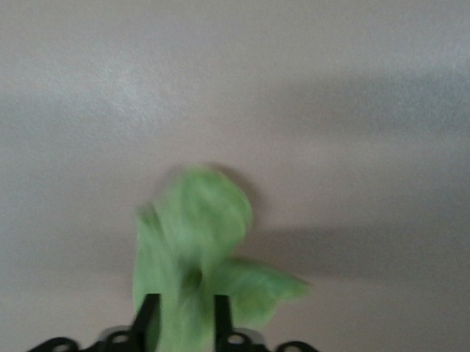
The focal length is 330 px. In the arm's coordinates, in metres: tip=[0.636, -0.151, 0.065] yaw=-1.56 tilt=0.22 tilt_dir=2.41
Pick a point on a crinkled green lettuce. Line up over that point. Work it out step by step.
Crinkled green lettuce: pixel (194, 238)
Spot straight below the gripper: (201, 278)
Offset right in the picture ≈ -0.004 m
Offset up in the picture ≈ 0.026 m
Picture right, in the arm's axes = (cos(yaw), sin(yaw)) = (cos(-1.56), sin(-1.56)) = (0.011, -1.000)
Picture up, in the arm's axes = (-sin(yaw), cos(yaw)) = (1.000, 0.011)
Move = offset right × picture right + offset up × picture up = -0.004 × (0.011, -1.000) + 0.026 × (1.000, 0.011) = (0.026, 0.004) m
Goal = tip + move = (0.636, -0.151) + (0.026, 0.004) = (0.662, -0.147) m
Distance to move = √(0.026² + 0.004²) = 0.026 m
Lined up to begin with (within 0.02 m)? 0.026 ≥ 0.02, so no
